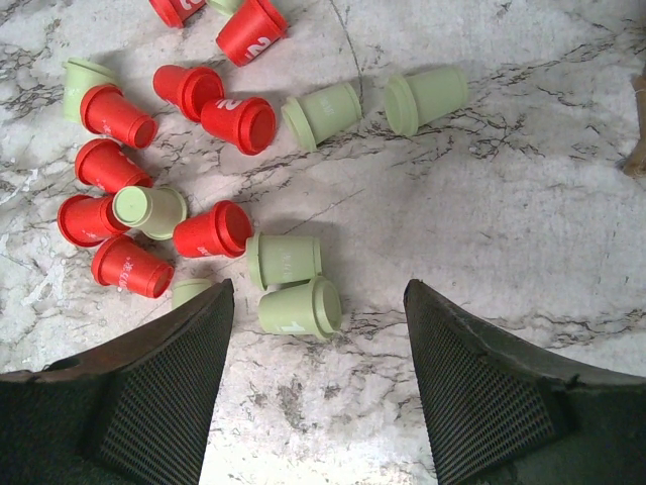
more distant: the surface at column 110, row 56 or the surface at column 473, row 233 = surface at column 110, row 56
the surface at column 527, row 215 depth (cm) = 23.4
the surface at column 606, row 126 camera range (cm) = 23.0
the surface at column 255, row 383 distance to camera (cm) = 25.5
the surface at column 632, row 233 depth (from camera) (cm) = 22.1
